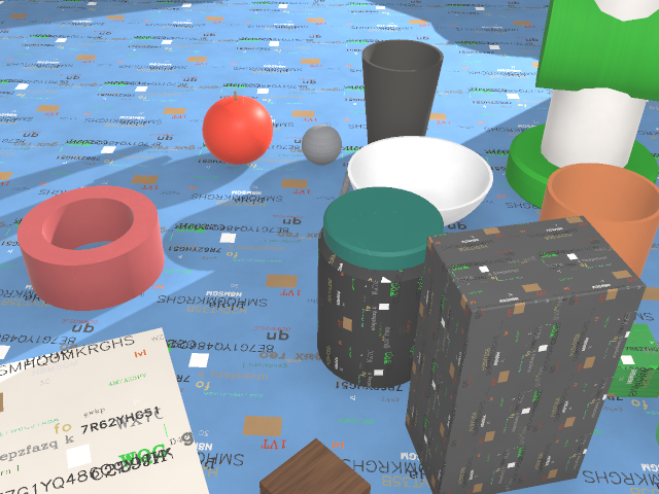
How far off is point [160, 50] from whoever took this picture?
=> 1.028 m
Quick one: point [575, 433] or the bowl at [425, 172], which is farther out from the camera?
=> The bowl at [425, 172]
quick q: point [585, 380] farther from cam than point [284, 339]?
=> Nope
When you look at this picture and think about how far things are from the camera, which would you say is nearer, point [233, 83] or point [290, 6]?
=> Point [233, 83]
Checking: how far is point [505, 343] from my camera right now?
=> 0.381 m
